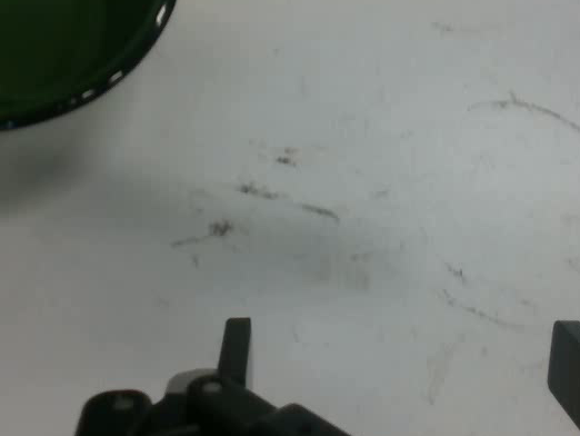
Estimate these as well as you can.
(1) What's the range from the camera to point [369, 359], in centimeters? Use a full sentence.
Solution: From where the picture was taken, point [369, 359] is about 26.9cm away.
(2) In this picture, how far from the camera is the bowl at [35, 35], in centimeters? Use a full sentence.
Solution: Measured from the camera, the bowl at [35, 35] is 28.6cm away.
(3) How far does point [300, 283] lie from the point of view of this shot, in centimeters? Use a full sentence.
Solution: The depth at point [300, 283] is 27.4cm.
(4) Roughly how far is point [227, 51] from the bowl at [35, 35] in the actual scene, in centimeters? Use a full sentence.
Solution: Taking depth into account, point [227, 51] and the bowl at [35, 35] are 8.1cm apart.
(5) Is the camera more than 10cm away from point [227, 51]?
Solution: yep
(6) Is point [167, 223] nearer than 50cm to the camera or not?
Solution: yep
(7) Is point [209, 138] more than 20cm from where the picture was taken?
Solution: yep
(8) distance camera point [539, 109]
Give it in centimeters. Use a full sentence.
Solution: The distance from the camera to point [539, 109] is 30.2cm.
